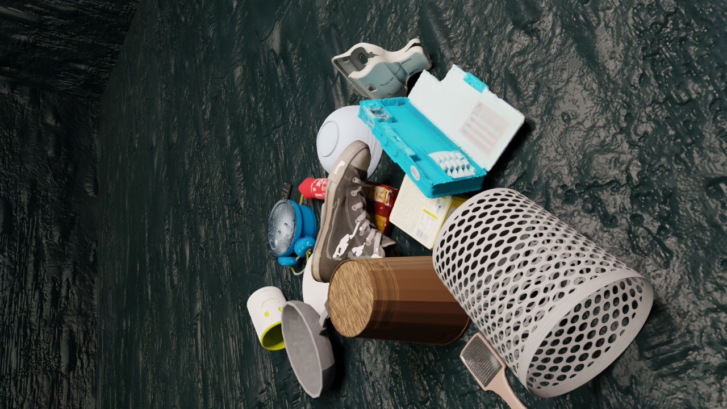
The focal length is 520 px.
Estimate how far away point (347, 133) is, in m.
0.92
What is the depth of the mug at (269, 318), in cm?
107.6
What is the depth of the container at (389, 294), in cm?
72.3
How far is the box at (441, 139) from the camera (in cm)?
76.2
